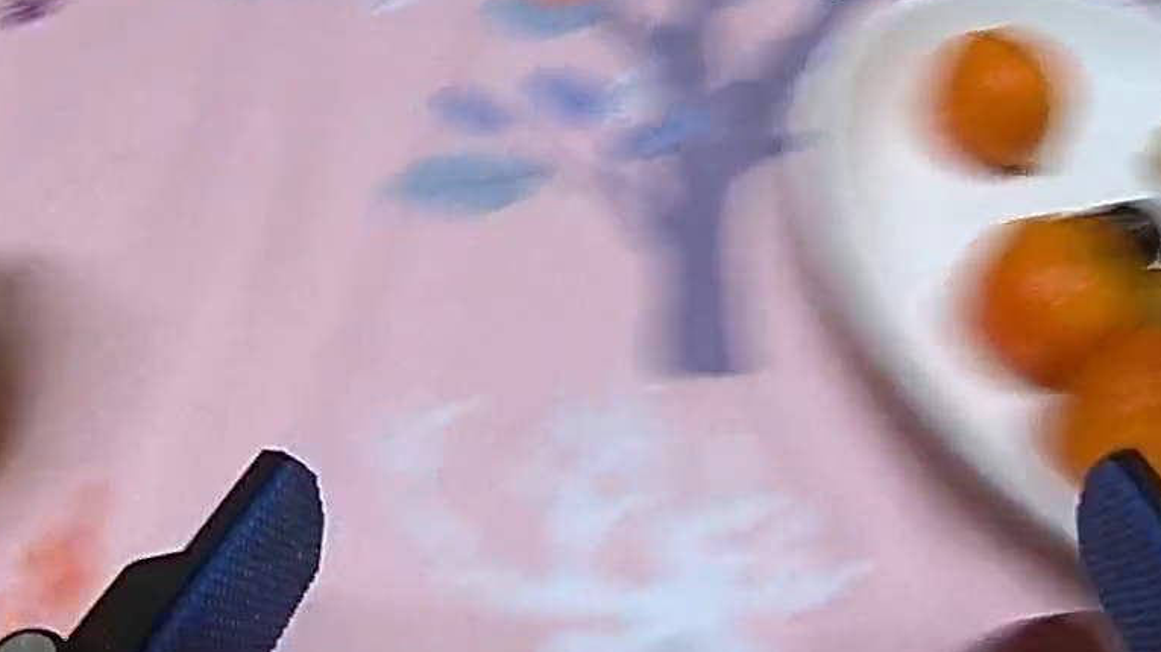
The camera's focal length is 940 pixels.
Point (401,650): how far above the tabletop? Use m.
around 0.000 metres
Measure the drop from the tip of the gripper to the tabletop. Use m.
around 0.068 metres
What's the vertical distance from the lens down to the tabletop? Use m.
around 0.183 metres
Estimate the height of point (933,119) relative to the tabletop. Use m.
around 0.015 metres
